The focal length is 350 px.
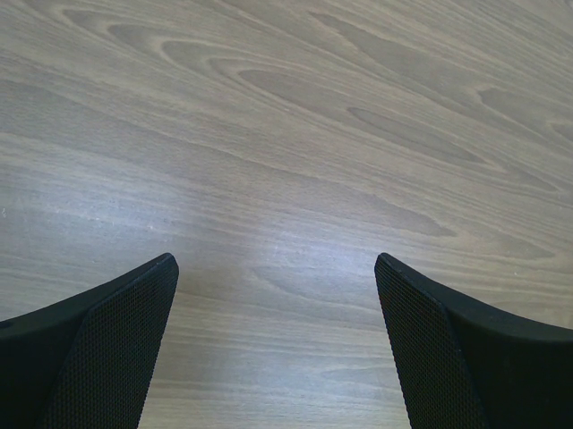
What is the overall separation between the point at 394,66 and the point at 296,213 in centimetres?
17.0

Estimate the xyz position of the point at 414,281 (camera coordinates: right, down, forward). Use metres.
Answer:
(0.039, 0.020, 0.109)

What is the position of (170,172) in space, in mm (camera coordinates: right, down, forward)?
(-82, -32, 242)

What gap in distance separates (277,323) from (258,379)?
40 mm

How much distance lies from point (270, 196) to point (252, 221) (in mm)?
24

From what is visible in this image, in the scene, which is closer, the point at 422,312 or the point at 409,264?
the point at 422,312

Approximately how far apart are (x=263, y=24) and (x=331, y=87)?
74 mm

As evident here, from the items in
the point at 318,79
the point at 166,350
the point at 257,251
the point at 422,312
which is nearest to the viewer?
the point at 422,312

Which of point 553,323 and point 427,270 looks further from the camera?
point 553,323

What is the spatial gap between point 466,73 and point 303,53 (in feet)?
0.583

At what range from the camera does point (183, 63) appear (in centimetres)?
25.3

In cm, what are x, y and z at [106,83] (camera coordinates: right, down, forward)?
(-12.3, -9.1, 23.4)

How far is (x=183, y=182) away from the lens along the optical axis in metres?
0.244

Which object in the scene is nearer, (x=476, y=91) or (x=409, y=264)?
(x=409, y=264)

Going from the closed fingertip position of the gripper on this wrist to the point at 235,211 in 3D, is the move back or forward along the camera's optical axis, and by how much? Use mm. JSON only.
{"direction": "forward", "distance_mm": 105}

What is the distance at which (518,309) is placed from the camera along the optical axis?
338 mm

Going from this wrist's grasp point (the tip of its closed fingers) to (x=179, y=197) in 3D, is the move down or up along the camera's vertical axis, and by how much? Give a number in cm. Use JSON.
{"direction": "up", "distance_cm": 3.4}

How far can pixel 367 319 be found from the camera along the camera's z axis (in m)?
0.280

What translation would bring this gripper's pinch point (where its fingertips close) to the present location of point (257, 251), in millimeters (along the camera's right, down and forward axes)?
(-17, 5, 107)

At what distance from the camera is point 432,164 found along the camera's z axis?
1.053ft

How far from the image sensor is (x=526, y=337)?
0.061 m

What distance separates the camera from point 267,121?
0.270m

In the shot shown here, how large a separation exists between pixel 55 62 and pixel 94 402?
0.742 feet

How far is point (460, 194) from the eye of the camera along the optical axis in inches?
12.92

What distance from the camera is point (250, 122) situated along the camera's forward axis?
0.265 m

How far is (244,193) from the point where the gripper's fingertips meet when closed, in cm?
11.8

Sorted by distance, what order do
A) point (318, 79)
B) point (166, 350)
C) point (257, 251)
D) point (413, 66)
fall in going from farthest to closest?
point (413, 66) → point (318, 79) → point (257, 251) → point (166, 350)
